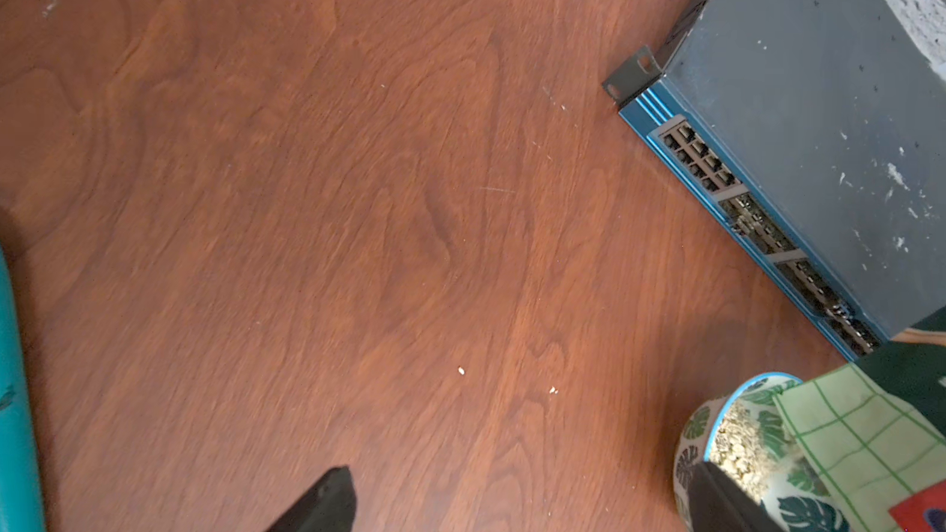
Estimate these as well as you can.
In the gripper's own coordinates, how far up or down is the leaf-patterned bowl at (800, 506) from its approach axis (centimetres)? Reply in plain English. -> The end-effector-frame vertical offset from the gripper line to the leaf-patterned bowl at (800, 506) comes out to 15.3 centimeters down.
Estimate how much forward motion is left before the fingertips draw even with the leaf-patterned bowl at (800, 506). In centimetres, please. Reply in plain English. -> The approach depth from the fingertips to the leaf-patterned bowl at (800, 506) is about 9.0 centimeters.
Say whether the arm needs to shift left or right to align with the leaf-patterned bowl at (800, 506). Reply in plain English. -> The lateral correction needed for the leaf-patterned bowl at (800, 506) is to the right.
